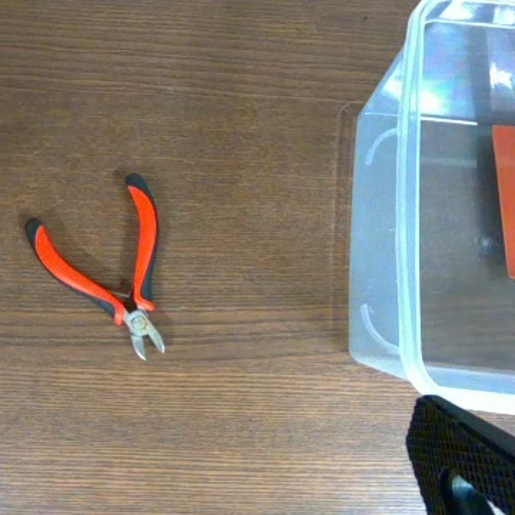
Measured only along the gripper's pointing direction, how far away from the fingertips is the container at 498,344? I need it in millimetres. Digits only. 161
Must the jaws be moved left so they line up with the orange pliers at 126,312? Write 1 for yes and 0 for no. 1
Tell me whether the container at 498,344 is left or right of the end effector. right
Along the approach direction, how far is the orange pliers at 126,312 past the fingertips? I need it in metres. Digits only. 0.159
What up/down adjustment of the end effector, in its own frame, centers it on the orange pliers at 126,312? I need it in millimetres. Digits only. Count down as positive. 76
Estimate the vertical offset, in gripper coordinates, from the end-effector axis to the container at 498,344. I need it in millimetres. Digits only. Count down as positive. 99
